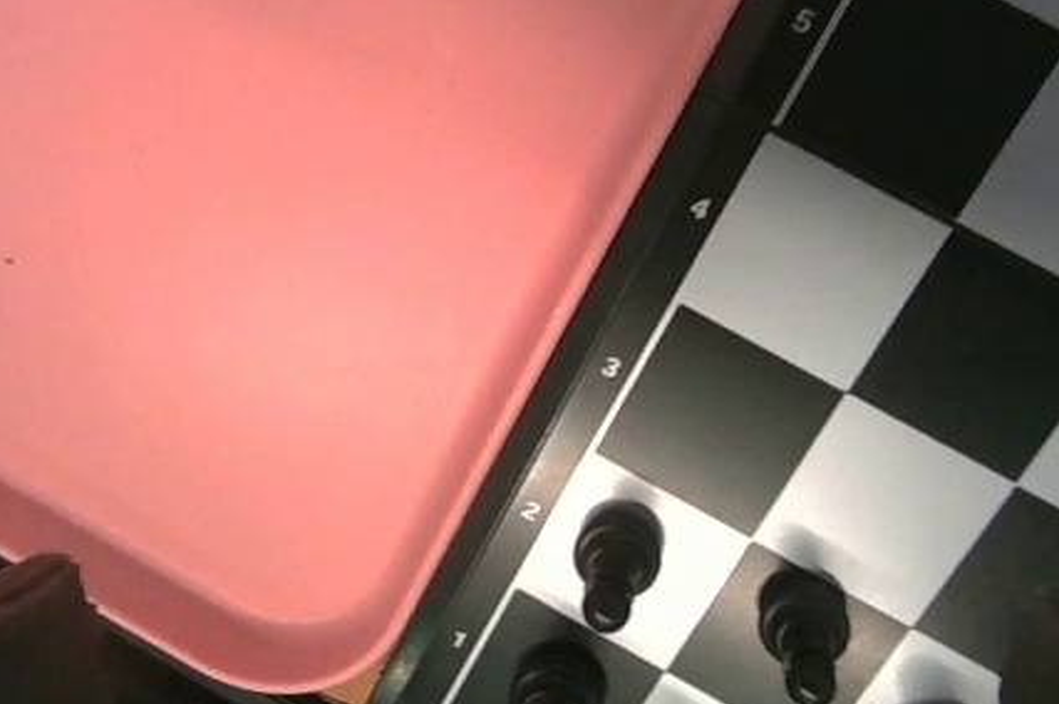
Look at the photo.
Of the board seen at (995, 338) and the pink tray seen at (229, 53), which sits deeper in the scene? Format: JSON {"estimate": "pink tray"}
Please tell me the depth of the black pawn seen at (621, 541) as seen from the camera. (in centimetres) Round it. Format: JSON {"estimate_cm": 17}
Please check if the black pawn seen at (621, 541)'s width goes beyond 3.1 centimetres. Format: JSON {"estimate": false}
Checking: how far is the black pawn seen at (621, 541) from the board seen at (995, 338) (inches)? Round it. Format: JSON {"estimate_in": 3}
